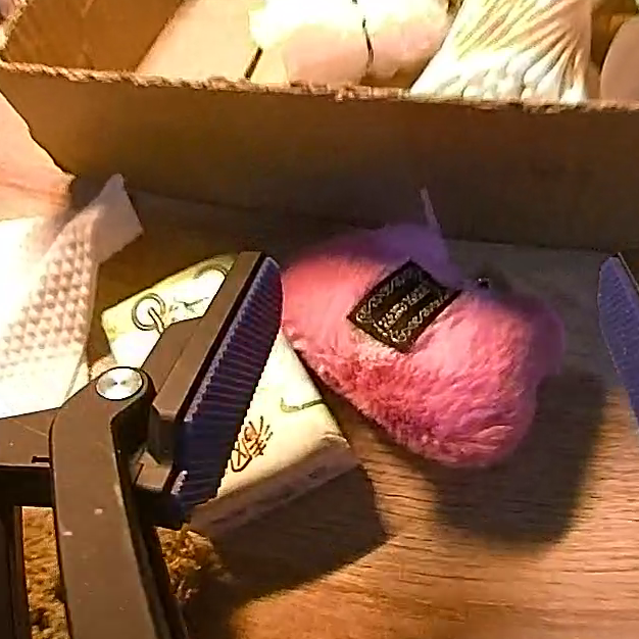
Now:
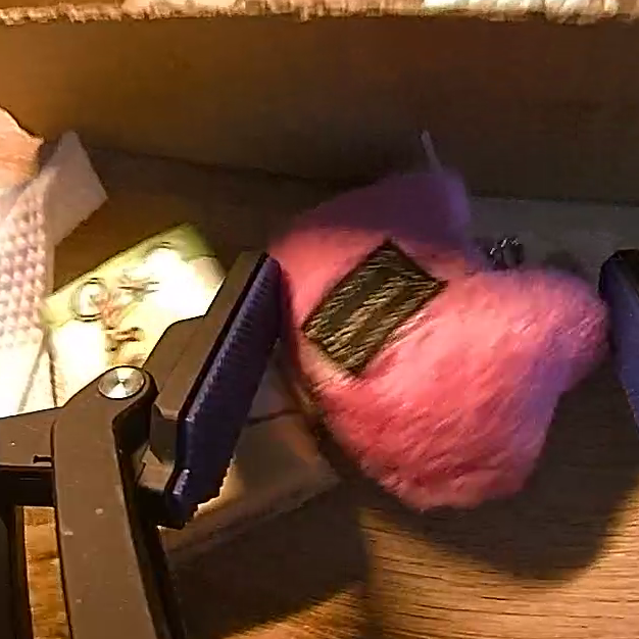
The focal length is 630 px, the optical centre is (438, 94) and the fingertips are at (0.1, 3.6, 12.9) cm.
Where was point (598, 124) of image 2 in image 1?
[563, 187]
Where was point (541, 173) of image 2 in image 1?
[515, 223]
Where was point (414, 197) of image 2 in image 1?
[413, 239]
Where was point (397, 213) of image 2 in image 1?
[399, 252]
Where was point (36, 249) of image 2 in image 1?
[81, 273]
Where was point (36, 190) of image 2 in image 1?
[83, 222]
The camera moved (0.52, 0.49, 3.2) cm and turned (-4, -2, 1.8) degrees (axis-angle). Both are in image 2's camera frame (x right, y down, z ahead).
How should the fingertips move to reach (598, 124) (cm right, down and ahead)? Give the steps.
Match in image 1: (563, 187)
Lens distortion: too large to triangulate
Estimated depth ≈ 11.7 cm
Right of the camera = (x - centre x) · depth / focal length = (598 - 438) · 11.7 / 630 = 3.0 cm
Down from the camera = (y - centre y) · depth / focal length = (124 - 94) · 11.7 / 630 = 0.6 cm
Offset = (right, down, depth) - fingertips = (3.0, 0.6, 11.7) - (0.1, 3.6, 12.9) = (2.9, -3.0, -1.2) cm
If I closed now, would that point be between the fingertips? no
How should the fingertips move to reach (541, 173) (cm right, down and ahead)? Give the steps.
Match in image 1: (515, 223)
Lens distortion: small
Without the rotation = (515, 223) rotated by (4, 2, -1.8) degrees = (540, 175)
Parallax in y = 175 - 173 = 2 px, too small to triangulate
Estimated depth ≈ 13.7 cm
Right of the camera = (x - centre x) · depth / focal length = (541 - 438) · 13.7 / 630 = 2.2 cm
Down from the camera = (y - centre y) · depth / focal length = (173 - 94) · 13.7 / 630 = 1.7 cm
Offset = (right, down, depth) - fingertips = (2.2, 1.7, 13.7) - (0.1, 3.6, 12.9) = (2.1, -1.9, 0.8) cm
If I closed now, would that point be between the fingertips? maybe
